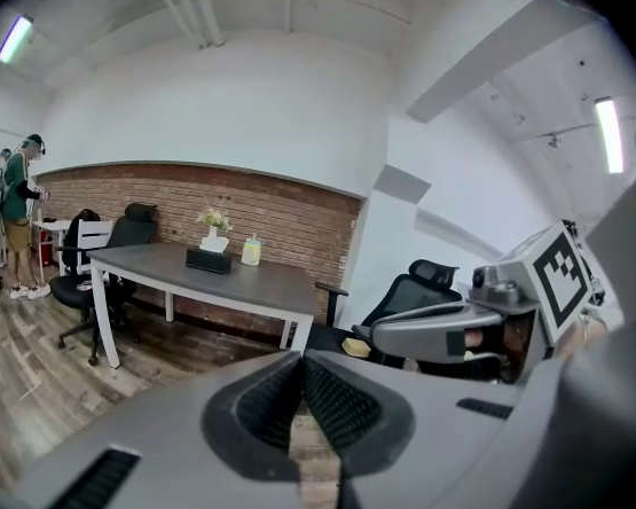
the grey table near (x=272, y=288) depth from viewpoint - 76.9 cm
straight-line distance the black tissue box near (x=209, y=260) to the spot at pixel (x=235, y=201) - 74.6 cm
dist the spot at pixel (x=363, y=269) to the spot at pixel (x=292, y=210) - 73.8 cm
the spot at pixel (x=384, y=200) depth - 129.2 cm
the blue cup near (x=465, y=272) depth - not in the image
